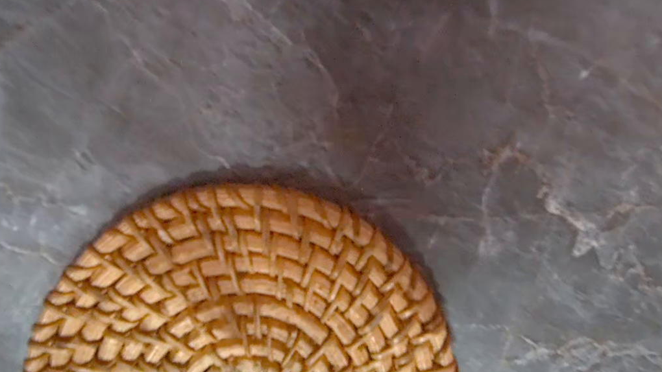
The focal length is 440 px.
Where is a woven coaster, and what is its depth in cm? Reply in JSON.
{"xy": [246, 281], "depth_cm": 10.7}
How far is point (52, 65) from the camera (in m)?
0.101
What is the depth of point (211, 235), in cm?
10.5
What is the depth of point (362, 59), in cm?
10.5
